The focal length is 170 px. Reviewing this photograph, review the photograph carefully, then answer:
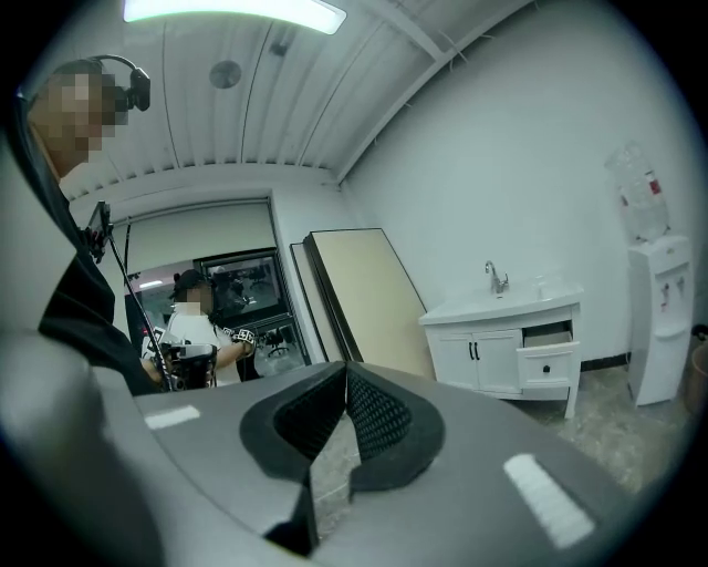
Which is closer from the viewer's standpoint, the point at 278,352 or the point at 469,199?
the point at 469,199

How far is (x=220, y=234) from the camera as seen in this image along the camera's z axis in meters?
1.600

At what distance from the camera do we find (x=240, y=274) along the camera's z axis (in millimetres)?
1716

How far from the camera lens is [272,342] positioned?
183.0 cm

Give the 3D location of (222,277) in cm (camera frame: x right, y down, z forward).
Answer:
(-140.2, -3.4, 160.4)

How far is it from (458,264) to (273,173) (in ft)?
7.624

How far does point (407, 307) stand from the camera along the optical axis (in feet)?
5.235

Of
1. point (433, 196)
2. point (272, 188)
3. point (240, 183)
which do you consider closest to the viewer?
point (433, 196)

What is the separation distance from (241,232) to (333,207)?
48.34 inches

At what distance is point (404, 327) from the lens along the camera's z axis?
147.7 centimetres

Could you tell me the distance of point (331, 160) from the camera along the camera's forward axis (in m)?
2.058

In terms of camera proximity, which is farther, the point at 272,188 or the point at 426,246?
the point at 272,188

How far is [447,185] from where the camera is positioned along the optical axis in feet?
4.085

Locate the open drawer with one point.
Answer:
(550, 358)

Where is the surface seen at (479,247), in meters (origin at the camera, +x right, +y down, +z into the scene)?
(1.069, -0.271, 1.159)

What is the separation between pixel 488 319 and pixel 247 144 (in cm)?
264.3

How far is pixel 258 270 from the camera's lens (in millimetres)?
1827

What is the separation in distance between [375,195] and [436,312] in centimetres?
154.8
